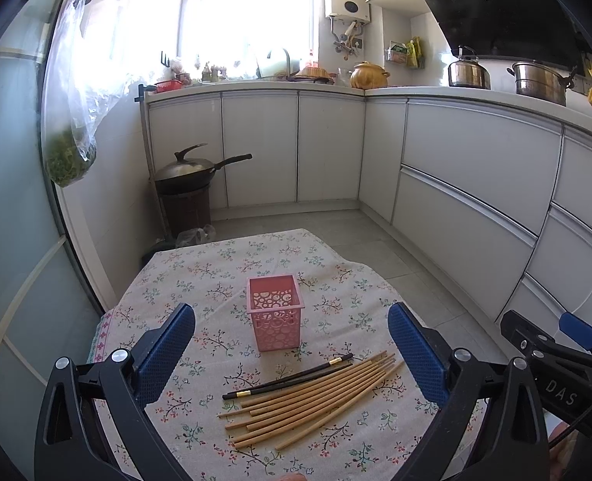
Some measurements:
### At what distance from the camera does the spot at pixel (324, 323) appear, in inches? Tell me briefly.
15.9 in from the camera.

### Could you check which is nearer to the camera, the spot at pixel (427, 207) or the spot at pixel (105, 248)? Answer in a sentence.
The spot at pixel (105, 248) sits closer.

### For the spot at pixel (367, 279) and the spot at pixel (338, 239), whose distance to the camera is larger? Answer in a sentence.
The spot at pixel (338, 239) lies farther out.

